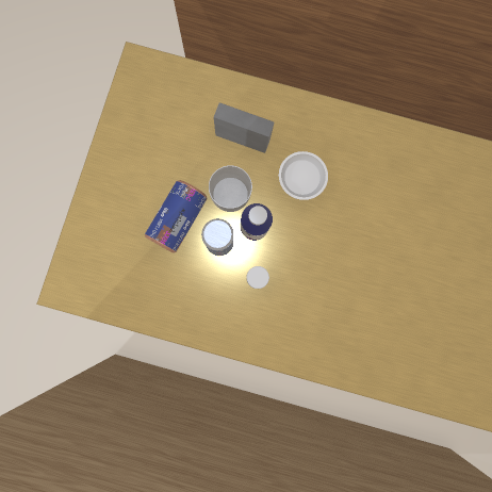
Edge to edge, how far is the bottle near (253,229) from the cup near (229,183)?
1.0 cm.
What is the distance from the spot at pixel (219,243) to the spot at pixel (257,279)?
13.9 cm.
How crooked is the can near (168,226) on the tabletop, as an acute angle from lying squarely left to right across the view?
61 deg.
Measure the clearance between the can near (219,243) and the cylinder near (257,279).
5.0 cm.
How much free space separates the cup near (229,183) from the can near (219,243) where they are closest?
2.8 cm.
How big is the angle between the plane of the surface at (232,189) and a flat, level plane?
0 deg.
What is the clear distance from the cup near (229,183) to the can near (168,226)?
0.8 cm.
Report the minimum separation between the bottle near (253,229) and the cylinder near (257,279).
5.0 cm.
